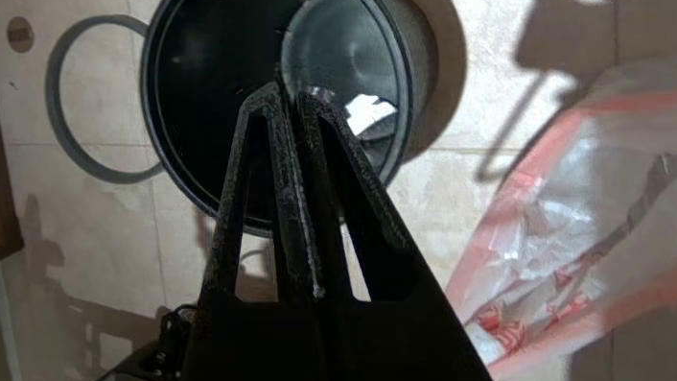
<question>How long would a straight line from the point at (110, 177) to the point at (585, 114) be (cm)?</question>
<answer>About 68.2 centimetres.</answer>
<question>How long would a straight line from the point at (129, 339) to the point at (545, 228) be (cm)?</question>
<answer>About 71.1 centimetres.</answer>
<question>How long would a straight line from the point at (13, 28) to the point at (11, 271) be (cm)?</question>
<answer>About 45.0 centimetres.</answer>
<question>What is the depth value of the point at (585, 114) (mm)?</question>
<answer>Roughly 625 millimetres from the viewpoint.</answer>
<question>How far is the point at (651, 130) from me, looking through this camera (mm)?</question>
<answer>Roughly 620 millimetres from the viewpoint.</answer>
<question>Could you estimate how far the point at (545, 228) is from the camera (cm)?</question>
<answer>63.3 centimetres or so.</answer>
